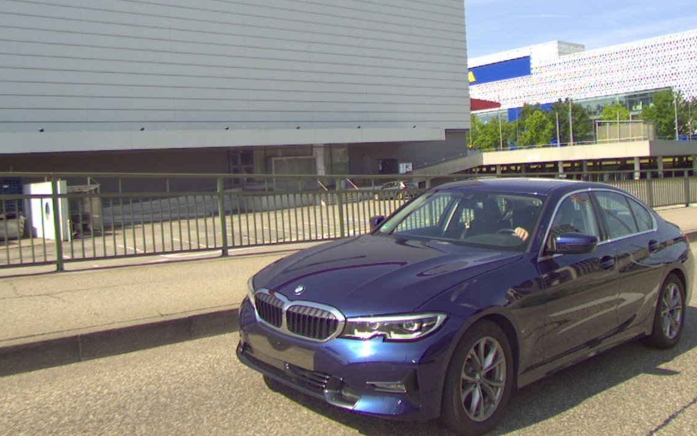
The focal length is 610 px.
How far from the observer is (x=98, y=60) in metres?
40.3

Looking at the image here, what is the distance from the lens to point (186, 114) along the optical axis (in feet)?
147

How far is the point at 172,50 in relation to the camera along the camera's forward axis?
43.9 m

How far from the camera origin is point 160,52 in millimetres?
43334

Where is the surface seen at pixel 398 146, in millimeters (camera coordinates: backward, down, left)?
(-61069, -6957, -4925)

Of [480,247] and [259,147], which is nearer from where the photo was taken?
[480,247]

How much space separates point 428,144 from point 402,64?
28.2ft

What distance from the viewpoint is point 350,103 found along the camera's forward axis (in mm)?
55871

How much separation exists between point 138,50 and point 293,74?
551 inches

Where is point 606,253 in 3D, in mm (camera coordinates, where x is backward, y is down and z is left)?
(-4739, 249, -1902)

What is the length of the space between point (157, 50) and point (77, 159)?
977cm

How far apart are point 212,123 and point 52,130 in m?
12.1

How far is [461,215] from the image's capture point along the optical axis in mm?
5946

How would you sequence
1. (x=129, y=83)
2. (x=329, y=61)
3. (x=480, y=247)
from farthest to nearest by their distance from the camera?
(x=329, y=61), (x=129, y=83), (x=480, y=247)

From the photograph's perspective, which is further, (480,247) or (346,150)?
(346,150)

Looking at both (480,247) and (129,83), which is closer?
(480,247)

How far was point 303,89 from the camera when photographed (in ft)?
171

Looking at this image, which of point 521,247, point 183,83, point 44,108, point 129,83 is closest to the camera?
point 521,247

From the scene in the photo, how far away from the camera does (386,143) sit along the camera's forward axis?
197 ft

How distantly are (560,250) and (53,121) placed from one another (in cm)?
4056

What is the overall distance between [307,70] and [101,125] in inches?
753

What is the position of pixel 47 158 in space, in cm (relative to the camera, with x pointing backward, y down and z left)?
(-3893, -378, 2024)

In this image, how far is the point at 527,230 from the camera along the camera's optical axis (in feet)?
16.1
